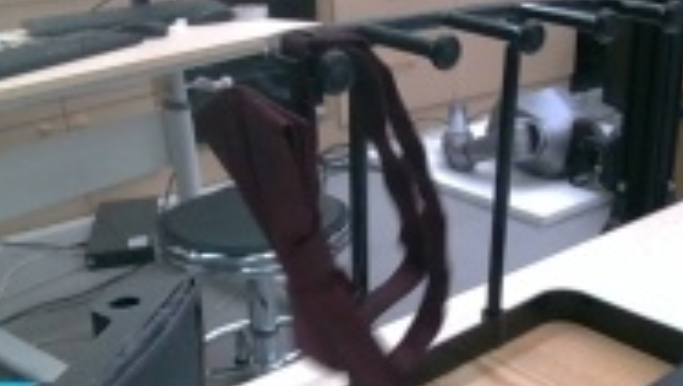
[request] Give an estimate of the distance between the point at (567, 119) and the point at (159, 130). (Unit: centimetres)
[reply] 127.7
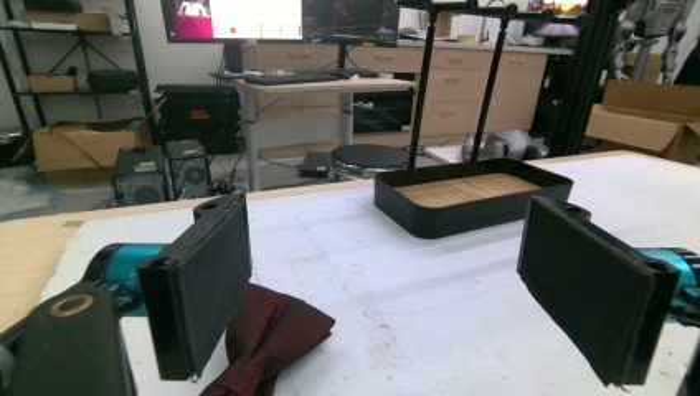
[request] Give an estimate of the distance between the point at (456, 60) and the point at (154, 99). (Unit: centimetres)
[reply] 234.4
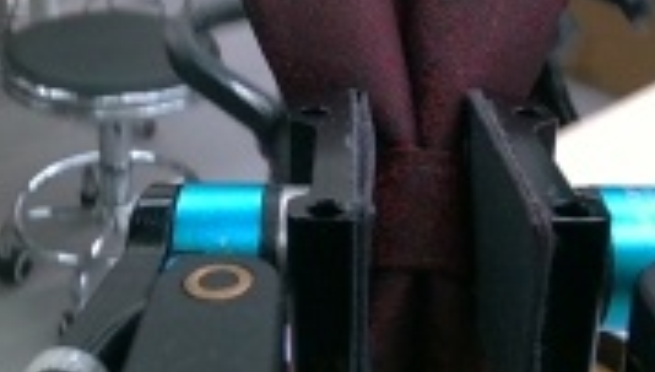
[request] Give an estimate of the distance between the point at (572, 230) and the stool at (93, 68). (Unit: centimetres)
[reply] 106.5
